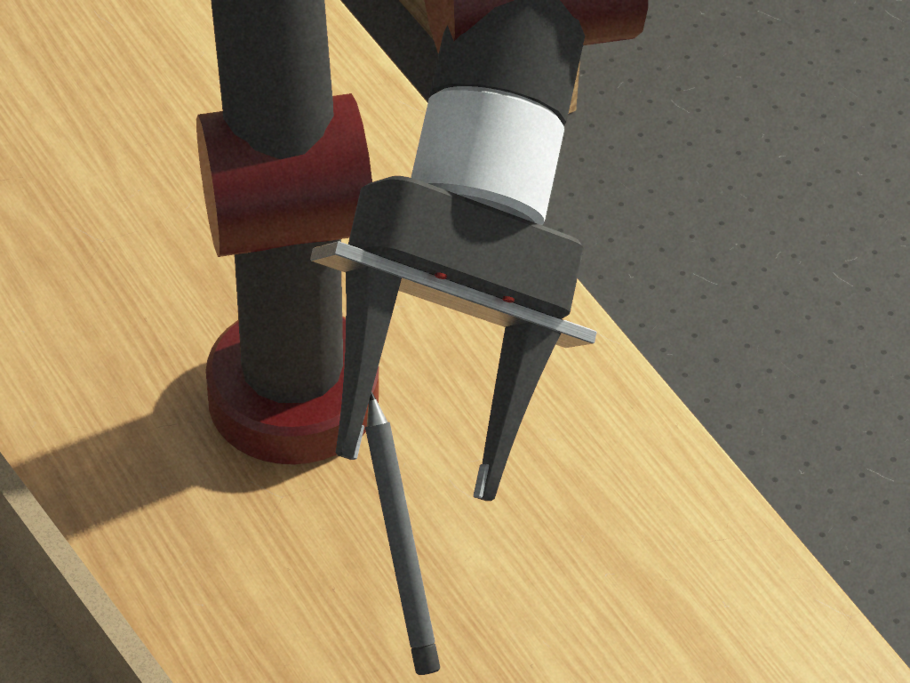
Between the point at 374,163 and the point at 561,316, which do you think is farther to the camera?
the point at 374,163

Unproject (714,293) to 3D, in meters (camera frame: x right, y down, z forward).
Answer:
(0.252, -0.047, 2.474)

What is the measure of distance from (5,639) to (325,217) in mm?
304

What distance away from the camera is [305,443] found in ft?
4.971

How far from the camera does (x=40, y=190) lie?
167.9 cm

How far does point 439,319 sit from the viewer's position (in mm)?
1613

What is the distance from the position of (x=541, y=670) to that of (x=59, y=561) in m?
0.277

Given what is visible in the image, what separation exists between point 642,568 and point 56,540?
34.1 centimetres

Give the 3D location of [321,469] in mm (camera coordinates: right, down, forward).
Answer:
(-80, 77, 1532)

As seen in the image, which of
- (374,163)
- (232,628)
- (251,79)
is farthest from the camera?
(374,163)

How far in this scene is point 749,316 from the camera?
245.5cm

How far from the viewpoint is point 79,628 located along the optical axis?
1.407m

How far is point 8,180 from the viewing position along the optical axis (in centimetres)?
168.5

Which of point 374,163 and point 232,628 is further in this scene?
point 374,163

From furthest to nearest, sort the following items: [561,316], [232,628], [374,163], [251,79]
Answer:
[374,163], [232,628], [251,79], [561,316]

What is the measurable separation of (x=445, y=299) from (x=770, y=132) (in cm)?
157.8

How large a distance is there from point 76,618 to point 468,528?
24.3 centimetres

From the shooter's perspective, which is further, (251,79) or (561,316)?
(251,79)

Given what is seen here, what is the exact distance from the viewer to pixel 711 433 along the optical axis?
2.359 meters

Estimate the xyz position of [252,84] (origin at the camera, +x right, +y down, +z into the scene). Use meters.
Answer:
(-0.108, -0.137, 1.358)

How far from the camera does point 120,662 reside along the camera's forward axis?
1362 millimetres

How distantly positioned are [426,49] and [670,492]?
1242mm

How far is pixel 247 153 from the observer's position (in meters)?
1.377
